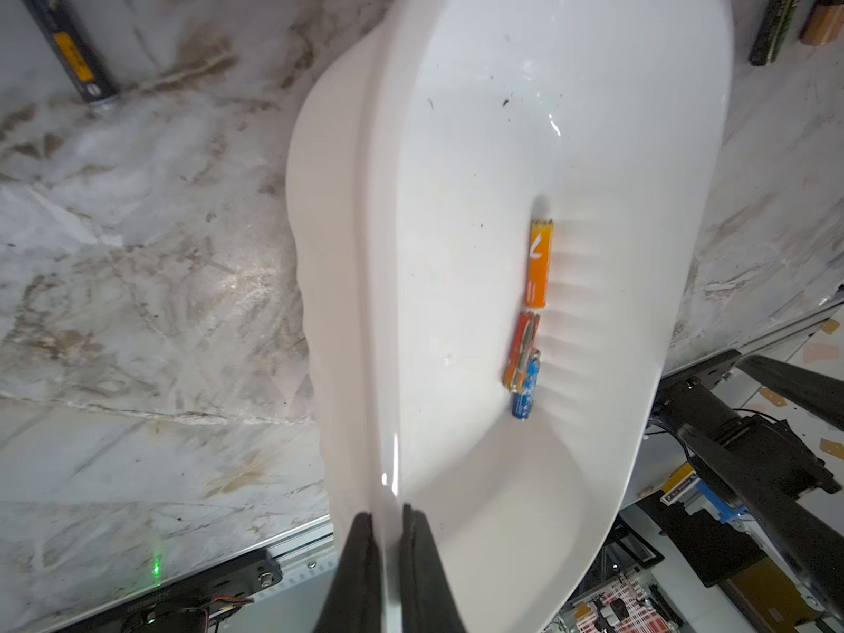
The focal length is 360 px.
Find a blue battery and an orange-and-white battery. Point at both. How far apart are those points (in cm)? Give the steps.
Blue battery: at (521, 399), depth ≈ 22.9 cm
Orange-and-white battery: at (542, 227), depth ≈ 18.6 cm
Offset in the image plane ≈ 9.2 cm
Depth offset = 22.9 - 18.6 = 4.3 cm
Straight-line distance = √(offset in the image plane² + depth offset²) = √(9.2² + 4.3²) = 10.2 cm
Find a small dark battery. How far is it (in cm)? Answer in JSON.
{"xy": [88, 69], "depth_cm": 10.4}
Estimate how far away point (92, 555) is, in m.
0.253
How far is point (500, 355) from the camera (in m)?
0.213
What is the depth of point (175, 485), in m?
0.240
